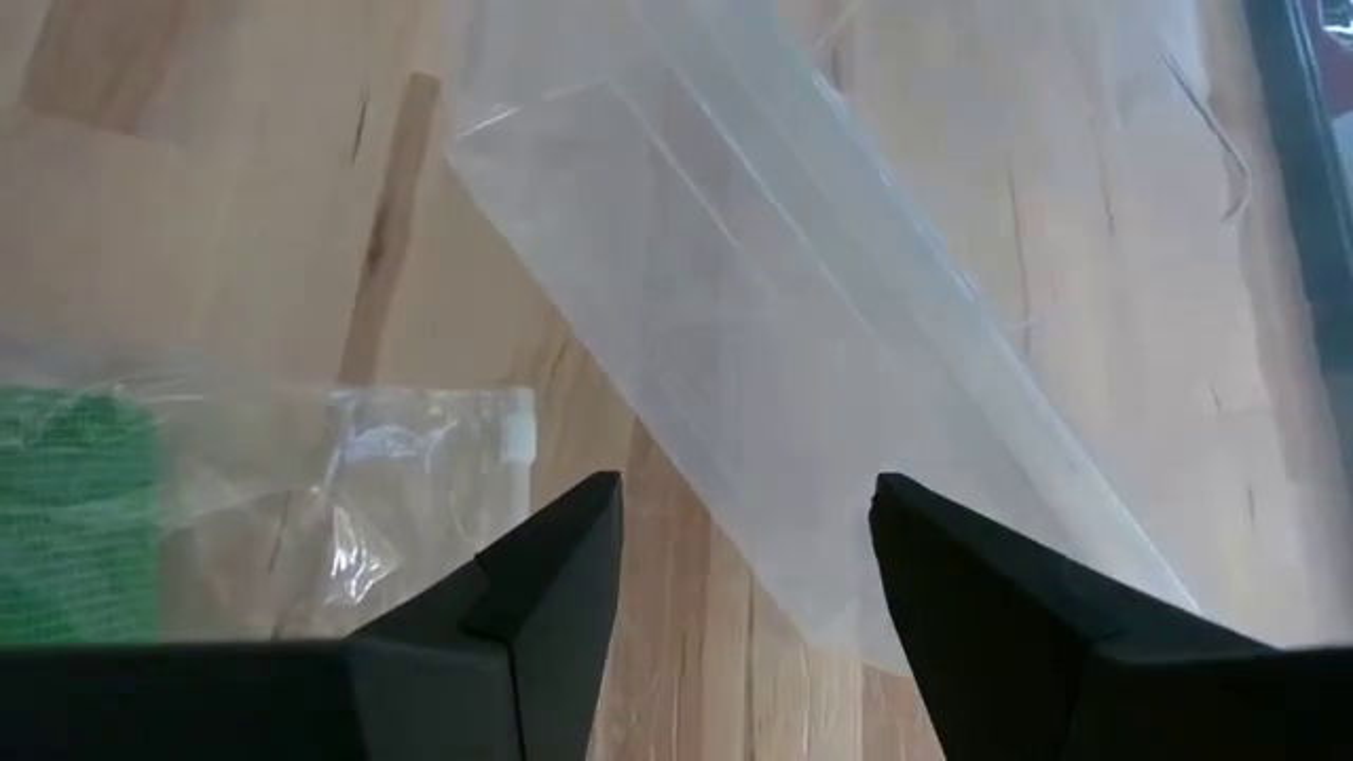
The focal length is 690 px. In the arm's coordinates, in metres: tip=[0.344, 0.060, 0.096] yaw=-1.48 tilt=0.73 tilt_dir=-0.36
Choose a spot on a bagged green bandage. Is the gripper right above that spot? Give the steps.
Bagged green bandage: pixel (77, 436)
Where the gripper would land: (595, 539)
Offset right in the picture ≈ -0.127 m
Offset up in the picture ≈ 0.021 m
Picture right, in the arm's axes = (cos(yaw), sin(yaw)) = (cos(-1.48), sin(-1.48)) = (0.091, -0.996)
Picture up, in the arm's axes = (-sin(yaw), cos(yaw)) = (0.996, 0.091)
Move = offset right × picture right + offset up × picture up = -0.127 × (0.091, -0.996) + 0.021 × (0.996, 0.091) = (0.009, 0.128) m
Target = tip + move = (0.344, 0.060) + (0.009, 0.128) = (0.353, 0.188) m
Distance to move = √(0.009² + 0.128²) = 0.128 m
Lined up (within 0.02 m)? 0.128 ≥ 0.02, so no
